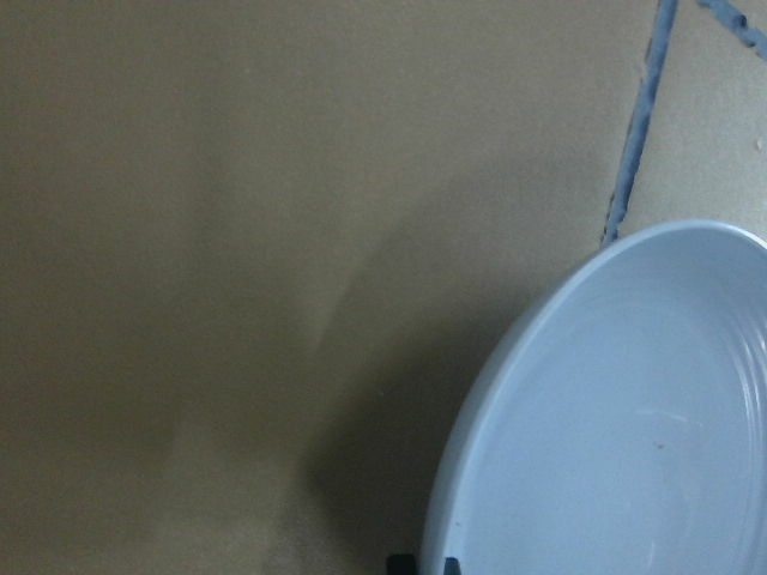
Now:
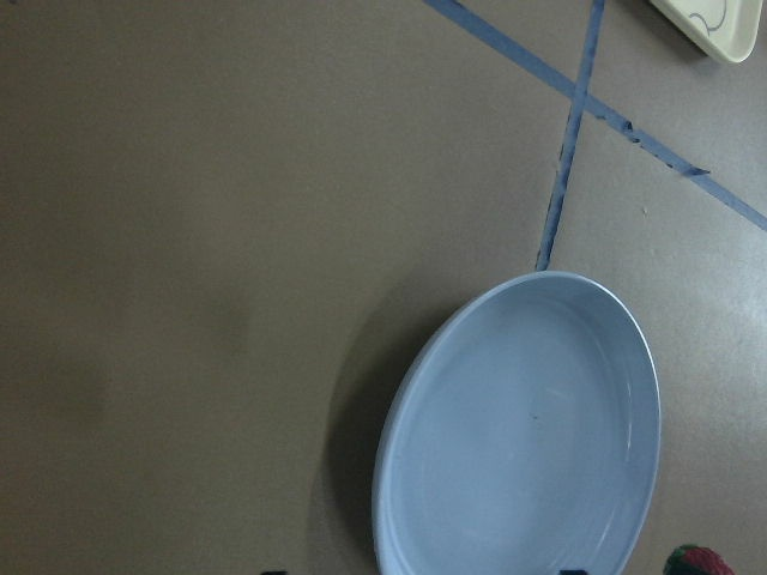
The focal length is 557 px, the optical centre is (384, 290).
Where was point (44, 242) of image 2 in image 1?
out of view
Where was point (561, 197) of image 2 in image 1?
[646, 116]
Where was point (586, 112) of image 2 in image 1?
out of view
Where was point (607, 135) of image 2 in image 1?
[712, 32]
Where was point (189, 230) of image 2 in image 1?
[30, 131]
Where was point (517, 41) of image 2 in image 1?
out of view
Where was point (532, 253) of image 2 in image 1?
[602, 197]
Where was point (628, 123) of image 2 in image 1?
[741, 18]
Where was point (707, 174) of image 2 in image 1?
out of view
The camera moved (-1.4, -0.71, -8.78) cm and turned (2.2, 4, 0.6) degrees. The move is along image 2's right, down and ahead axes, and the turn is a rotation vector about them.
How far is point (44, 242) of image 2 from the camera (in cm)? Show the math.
Match in image 1: out of view, so can't triangulate
Depth ≈ 17.8 cm
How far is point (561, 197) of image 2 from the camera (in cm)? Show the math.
Match in image 1: (646, 116)
Lens distortion: small
With the camera's turn undone = (646, 116) rotated by (-2.2, -4, -0.6) degrees = (596, 141)
Parallax in y = 141 - 197 = -56 px
Pixels from centre = 141 - 290 = -149 px
Depth = (focal length * move down - pixels from centre * move ahead) / parallax = (557 * (-0.71) - (-149) * (-8.78)) / (-56) = (-395.47 - 1308.22) / (-56) = -1703.69 / (-56) = 30.4 cm
